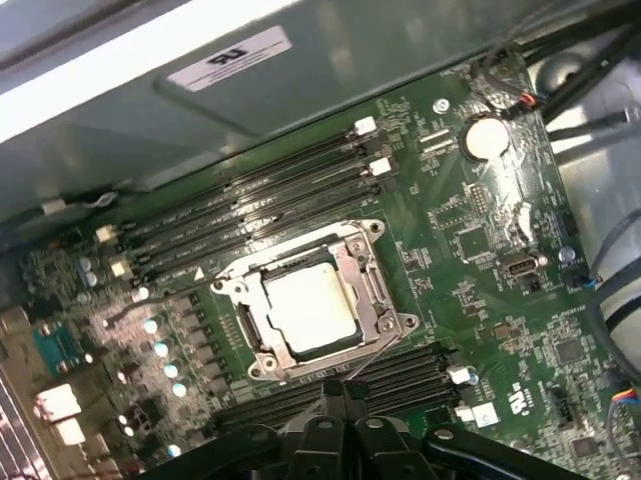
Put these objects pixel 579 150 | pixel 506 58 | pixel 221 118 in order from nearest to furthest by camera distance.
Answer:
pixel 221 118 → pixel 506 58 → pixel 579 150

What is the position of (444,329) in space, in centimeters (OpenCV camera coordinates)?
(7.0, 4.7, 22.1)

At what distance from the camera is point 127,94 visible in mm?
98

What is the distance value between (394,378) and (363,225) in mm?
88

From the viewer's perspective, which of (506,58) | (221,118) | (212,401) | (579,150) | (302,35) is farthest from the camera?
(212,401)

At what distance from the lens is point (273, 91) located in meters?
0.140

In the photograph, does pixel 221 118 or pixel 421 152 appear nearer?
pixel 221 118

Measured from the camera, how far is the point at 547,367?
218 mm

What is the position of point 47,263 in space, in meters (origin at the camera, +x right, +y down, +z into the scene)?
(-0.165, 0.011, 0.239)

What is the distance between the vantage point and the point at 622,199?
213 mm

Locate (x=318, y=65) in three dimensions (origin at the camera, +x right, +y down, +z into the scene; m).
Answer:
(0.000, -0.060, 0.131)

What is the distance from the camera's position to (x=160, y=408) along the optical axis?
24.6 centimetres

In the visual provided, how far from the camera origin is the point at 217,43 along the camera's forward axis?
0.089m

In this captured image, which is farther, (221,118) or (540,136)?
(540,136)

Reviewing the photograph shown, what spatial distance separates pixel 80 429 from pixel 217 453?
174 mm

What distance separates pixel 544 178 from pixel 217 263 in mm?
181

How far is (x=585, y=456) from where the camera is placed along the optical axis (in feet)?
0.734

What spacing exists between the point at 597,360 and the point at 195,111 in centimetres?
23.7

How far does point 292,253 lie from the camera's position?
0.219 meters

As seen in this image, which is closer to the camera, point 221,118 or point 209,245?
point 221,118

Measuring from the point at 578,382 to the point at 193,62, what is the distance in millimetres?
245

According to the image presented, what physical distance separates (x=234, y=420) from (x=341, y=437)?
15.5 centimetres

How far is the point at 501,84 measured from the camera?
0.190 meters
